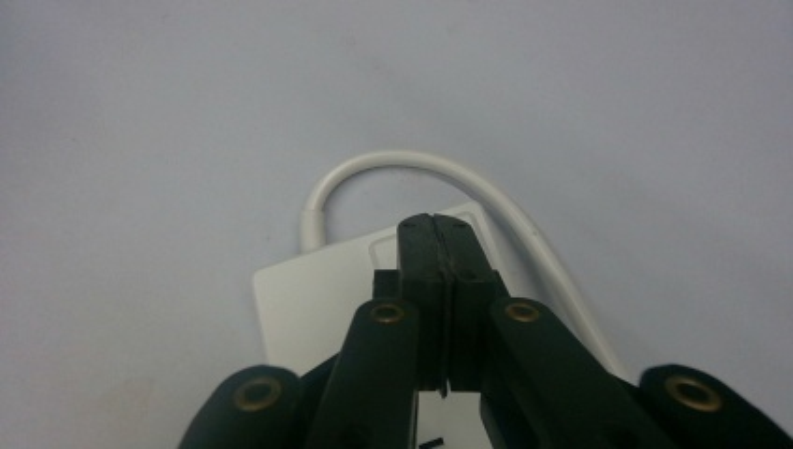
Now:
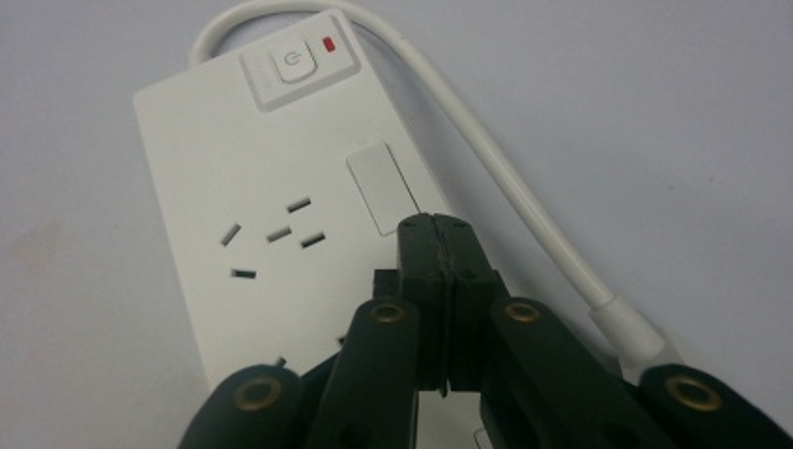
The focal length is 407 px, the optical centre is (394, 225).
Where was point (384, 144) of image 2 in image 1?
hidden
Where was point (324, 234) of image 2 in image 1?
out of view
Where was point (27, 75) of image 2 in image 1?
[127, 197]
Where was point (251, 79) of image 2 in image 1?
hidden
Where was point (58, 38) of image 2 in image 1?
[161, 158]
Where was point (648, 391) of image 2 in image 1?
on the gripper
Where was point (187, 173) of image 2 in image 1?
hidden
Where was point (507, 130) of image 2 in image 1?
[638, 349]
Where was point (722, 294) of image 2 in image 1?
out of view
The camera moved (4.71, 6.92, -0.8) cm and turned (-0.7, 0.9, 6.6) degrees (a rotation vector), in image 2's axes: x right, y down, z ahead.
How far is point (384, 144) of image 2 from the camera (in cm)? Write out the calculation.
Match in image 1: hidden, so can't triangulate
Depth by eye ~ 13.1 cm
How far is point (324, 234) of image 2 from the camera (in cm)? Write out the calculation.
Match in image 1: out of view, so can't triangulate
Depth by eye ~ 12.5 cm
